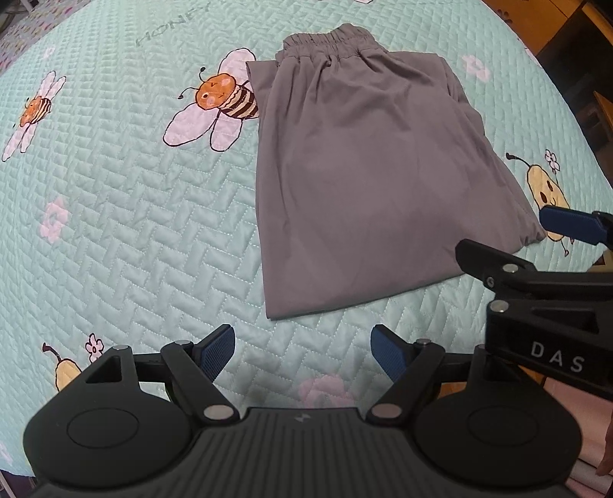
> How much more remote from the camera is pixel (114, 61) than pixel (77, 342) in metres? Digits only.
0.061
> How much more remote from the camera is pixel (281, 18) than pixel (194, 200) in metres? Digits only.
0.038
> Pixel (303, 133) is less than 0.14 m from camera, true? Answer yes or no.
no
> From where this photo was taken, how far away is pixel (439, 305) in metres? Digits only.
0.227
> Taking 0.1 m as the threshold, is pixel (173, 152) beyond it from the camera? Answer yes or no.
yes
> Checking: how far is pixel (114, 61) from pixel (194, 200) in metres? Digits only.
0.309
